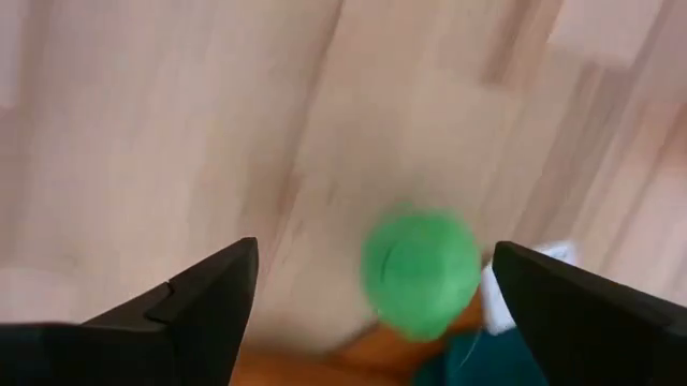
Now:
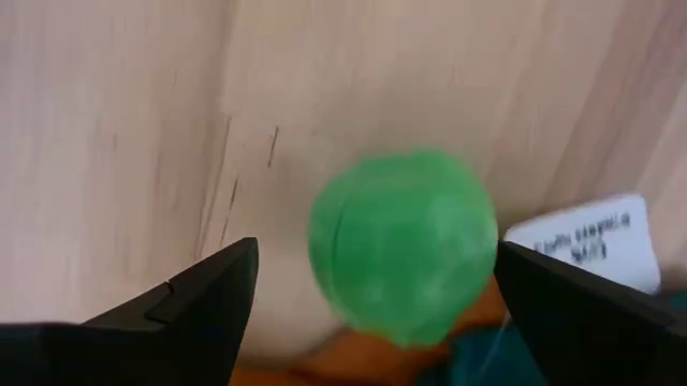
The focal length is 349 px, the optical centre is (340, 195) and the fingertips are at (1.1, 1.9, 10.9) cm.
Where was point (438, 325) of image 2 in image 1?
[439, 326]
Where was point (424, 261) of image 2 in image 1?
[435, 280]
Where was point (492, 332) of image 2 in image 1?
[473, 335]
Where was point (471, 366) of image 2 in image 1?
[459, 359]
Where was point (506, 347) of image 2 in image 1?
[482, 346]
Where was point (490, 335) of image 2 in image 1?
[472, 337]
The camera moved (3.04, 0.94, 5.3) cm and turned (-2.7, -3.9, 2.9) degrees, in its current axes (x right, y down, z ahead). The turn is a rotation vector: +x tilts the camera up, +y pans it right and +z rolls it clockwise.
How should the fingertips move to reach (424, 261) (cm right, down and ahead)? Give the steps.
Match in image 1: (435, 280)
Lens distortion: small
Without the rotation = (435, 280) rotated by (2.7, 3.9, -2.9) degrees = (464, 259)
Shift in x = 464 - 424 = 40 px
Pixels from centre = 464 - 340 = 124 px
Depth = (focal length × move right - pixels from centre × move ahead) / shift = (349 × 3.04 - 124 × 5.3) / 40 = (1060.96 - 657.2) / 40 = 403.76 / 40 = 10.1 cm
Right of the camera = (x - centre x) × depth / focal length = (424 - 340) × 10.1 / 349 = 2.4 cm
Down from the camera = (y - centre y) × depth / focal length = (261 - 195) × 10.1 / 349 = 1.9 cm
Offset = (right, down, depth) - fingertips = (2.4, 1.9, 10.1) - (1.1, 1.9, 10.9) = (1.3, 0.0, -0.8) cm
Between the fingers? yes
